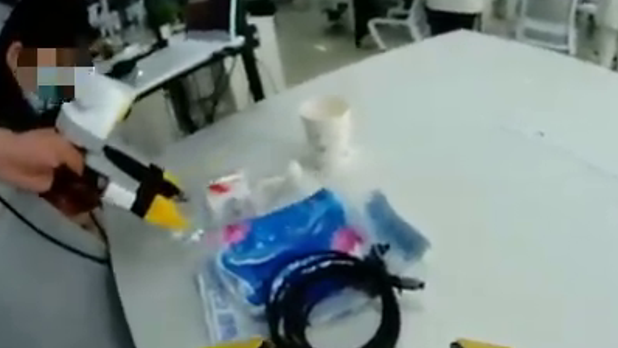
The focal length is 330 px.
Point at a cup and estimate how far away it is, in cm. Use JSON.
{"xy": [334, 126], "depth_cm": 38.8}
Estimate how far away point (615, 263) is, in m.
0.254
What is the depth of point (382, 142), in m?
0.478
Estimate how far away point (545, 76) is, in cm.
65.4
